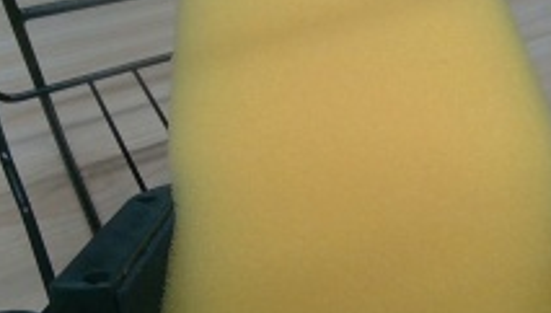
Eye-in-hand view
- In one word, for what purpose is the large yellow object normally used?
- Cleaning
- Where along the depth axis is the spot at column 151, row 270, counting from the camera? In inches, please.
- approx. 3.1 inches
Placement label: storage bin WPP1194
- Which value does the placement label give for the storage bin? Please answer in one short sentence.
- The placement label gives the value WPP1194.
- In this picture, how far from the camera is the sponge @ column 366, row 179? In inches, please.
- approx. 3.6 inches
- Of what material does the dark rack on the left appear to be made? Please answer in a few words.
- Thin metal wire or rods.
- The spot at column 278, row 47 vs the spot at column 466, row 213: is the first one nearer the camera?
- no
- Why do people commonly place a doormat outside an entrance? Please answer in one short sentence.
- It allows visitors to wipe dirt from their shoes before entering.
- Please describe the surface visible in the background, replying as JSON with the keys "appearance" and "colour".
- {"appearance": "wood grain", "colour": "light greyish brown"}
